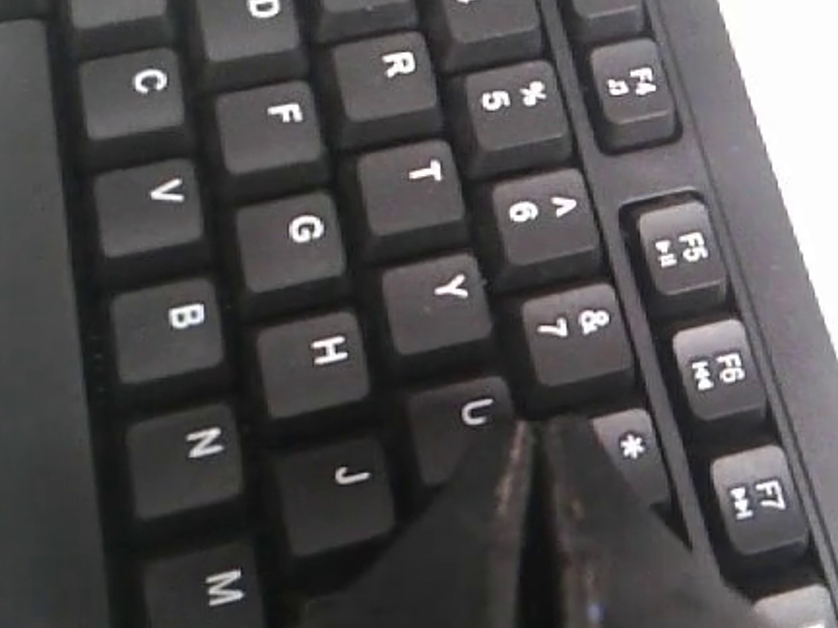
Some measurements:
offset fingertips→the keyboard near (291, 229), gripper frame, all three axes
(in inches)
1.4 in to the left, 1.1 in up, 1.4 in forward
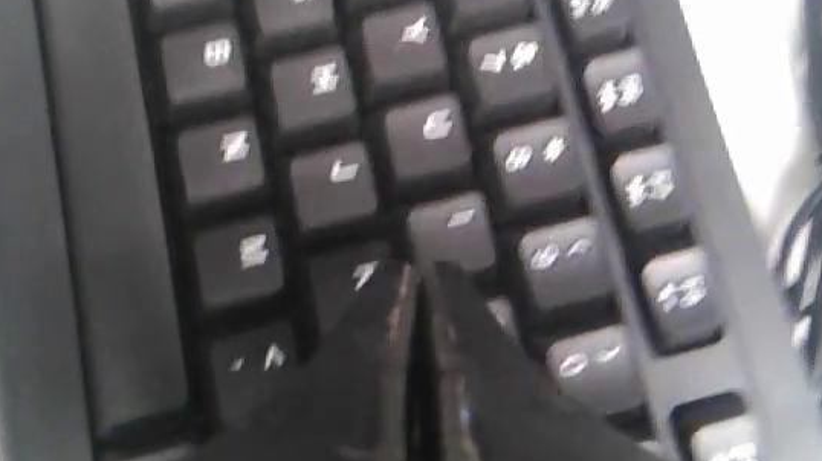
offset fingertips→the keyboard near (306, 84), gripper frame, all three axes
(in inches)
0.8 in to the left, 1.3 in up, 1.5 in forward
